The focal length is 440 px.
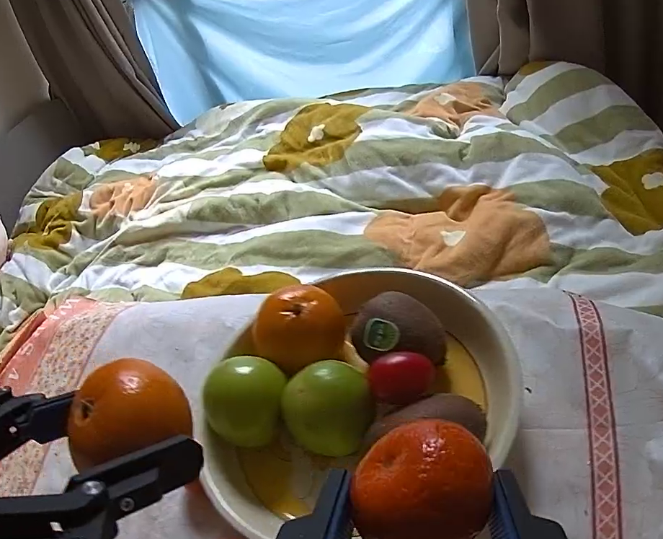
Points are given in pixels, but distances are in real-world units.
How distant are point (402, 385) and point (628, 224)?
0.549 metres

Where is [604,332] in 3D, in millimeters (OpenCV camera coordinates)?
(176, 35, 247)

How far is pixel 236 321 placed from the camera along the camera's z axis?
372 mm

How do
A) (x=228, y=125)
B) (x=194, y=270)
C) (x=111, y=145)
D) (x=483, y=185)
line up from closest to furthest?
(x=483, y=185) → (x=194, y=270) → (x=228, y=125) → (x=111, y=145)

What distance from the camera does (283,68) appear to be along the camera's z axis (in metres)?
1.455

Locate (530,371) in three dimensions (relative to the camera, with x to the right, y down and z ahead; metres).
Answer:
(0.125, 0.062, 0.252)

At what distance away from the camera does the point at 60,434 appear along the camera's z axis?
162 millimetres

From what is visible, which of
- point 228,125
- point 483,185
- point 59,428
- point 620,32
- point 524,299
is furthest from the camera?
point 228,125

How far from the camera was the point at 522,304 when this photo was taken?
29.8 centimetres

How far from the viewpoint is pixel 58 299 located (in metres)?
0.956

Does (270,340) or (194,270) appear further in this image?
(194,270)

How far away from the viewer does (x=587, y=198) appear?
60.0 cm

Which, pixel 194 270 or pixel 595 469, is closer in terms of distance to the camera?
pixel 595 469

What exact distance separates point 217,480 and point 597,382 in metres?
0.238

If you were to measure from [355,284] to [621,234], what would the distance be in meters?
0.468

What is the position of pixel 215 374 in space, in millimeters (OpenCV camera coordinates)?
(-72, 60, 258)

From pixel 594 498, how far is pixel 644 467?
1.42 inches

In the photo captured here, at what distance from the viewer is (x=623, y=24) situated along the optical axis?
86.4 centimetres

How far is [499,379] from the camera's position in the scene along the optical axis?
230 mm

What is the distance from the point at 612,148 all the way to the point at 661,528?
781 mm

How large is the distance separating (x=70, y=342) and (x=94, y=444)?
379mm

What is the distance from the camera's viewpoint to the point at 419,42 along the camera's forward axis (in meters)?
1.288

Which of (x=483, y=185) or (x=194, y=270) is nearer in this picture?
(x=483, y=185)
